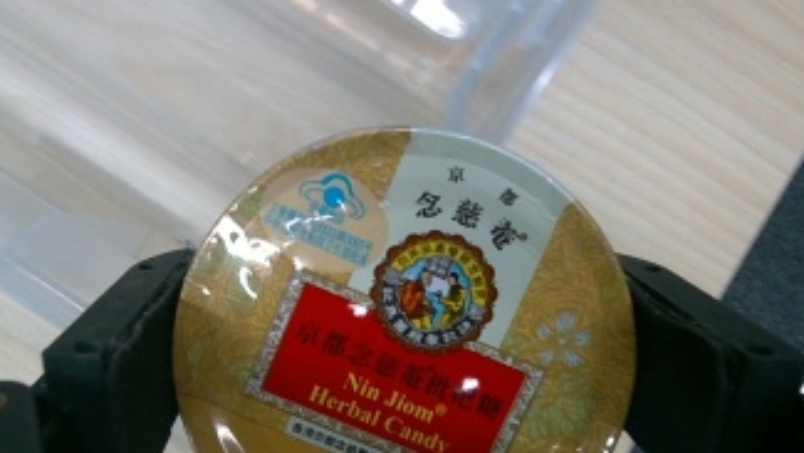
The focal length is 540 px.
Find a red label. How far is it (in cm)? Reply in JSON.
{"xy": [429, 399], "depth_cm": 7.0}
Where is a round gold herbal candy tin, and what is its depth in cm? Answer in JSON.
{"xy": [406, 325], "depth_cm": 6.9}
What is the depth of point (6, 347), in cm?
24.6
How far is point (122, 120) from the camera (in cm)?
24.8
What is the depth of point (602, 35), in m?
0.26
